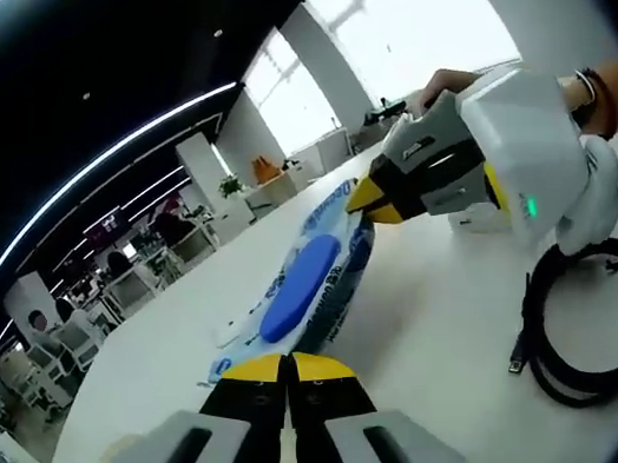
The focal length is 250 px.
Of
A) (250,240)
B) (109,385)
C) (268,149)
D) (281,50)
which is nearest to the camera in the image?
(109,385)

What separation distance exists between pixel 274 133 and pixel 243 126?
1006 millimetres

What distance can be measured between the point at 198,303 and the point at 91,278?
326.2cm

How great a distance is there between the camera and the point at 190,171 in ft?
16.856

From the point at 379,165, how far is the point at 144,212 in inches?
240.43

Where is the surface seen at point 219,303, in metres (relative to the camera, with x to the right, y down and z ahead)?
(-0.153, 0.124, 0.402)

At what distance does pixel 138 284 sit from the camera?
194.6 centimetres

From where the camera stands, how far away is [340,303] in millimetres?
161

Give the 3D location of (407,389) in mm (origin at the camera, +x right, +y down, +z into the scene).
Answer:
(62, 96, 123)

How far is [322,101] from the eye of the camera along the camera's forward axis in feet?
10.077

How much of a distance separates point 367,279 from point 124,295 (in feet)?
8.257

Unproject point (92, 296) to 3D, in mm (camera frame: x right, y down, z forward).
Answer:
(-2815, 834, 2279)

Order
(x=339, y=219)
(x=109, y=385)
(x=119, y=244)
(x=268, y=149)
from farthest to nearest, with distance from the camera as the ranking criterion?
1. (x=268, y=149)
2. (x=119, y=244)
3. (x=109, y=385)
4. (x=339, y=219)

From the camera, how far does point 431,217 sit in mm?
292

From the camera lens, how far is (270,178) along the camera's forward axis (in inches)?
131.57

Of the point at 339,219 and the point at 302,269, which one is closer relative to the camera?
the point at 302,269

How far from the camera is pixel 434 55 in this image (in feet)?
5.178

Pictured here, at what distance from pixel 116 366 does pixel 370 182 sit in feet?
1.968

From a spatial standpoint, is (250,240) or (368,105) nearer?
(250,240)

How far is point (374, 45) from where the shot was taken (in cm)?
195.1

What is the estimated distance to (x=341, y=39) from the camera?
2.172m

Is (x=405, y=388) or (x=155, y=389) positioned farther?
(x=155, y=389)

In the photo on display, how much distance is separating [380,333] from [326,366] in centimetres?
10.4
